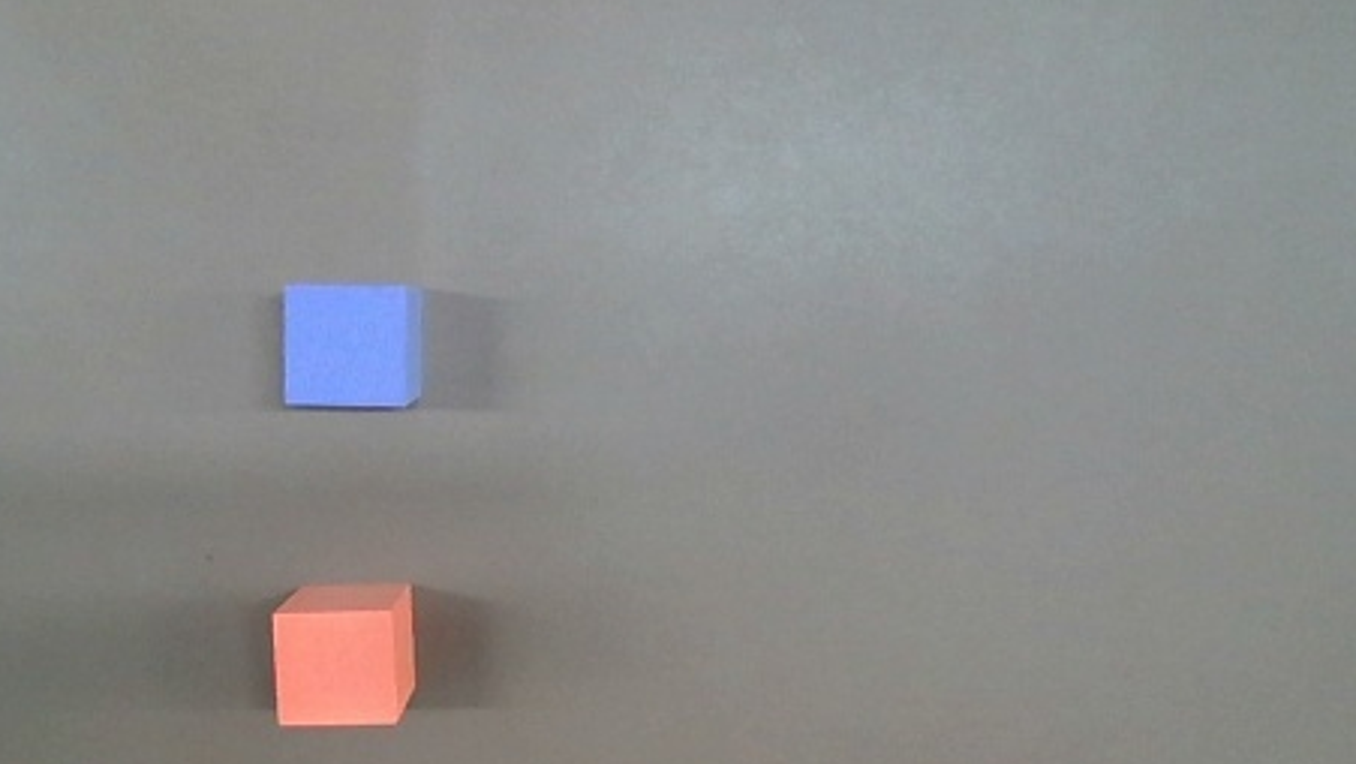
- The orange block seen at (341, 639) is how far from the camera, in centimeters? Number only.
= 59.2
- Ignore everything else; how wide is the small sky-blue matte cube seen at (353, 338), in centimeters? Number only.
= 6.6
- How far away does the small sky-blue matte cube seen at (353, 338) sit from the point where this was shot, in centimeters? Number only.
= 57.1
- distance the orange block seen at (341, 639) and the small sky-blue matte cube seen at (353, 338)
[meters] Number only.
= 0.153
